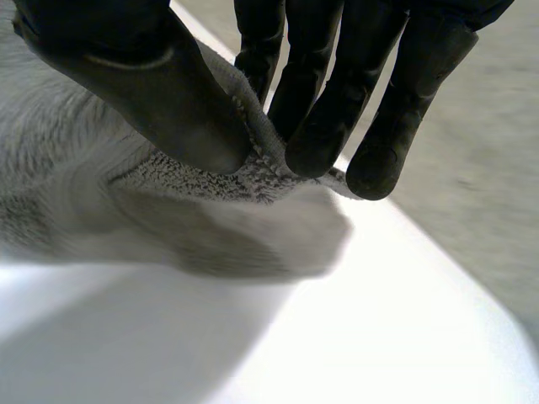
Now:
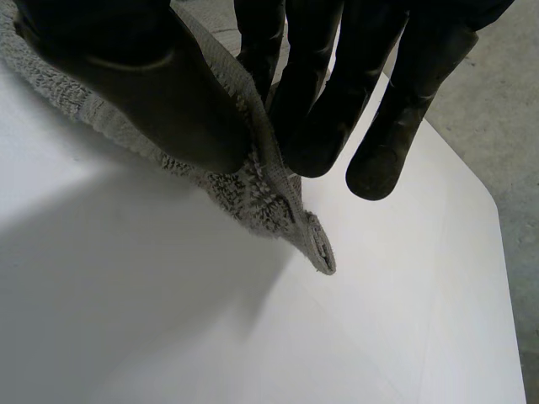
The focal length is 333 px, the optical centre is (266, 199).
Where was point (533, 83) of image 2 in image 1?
[534, 208]
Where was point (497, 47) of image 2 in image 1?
[492, 174]
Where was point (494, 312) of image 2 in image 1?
out of view
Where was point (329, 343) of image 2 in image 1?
out of view
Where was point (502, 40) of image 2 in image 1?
[495, 168]
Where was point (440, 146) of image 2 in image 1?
[452, 269]
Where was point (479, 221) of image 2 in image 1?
[517, 363]
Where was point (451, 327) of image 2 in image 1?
out of view
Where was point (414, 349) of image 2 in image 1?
out of view
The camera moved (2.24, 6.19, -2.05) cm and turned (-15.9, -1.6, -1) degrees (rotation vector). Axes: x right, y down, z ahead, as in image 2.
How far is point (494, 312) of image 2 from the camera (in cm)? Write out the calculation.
Same point in image 1: out of view, so can't triangulate
Depth by eye ~ 34.7 cm
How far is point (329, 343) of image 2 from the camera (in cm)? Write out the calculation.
Same point in image 1: out of view, so can't triangulate
Depth by eye ~ 18.2 cm
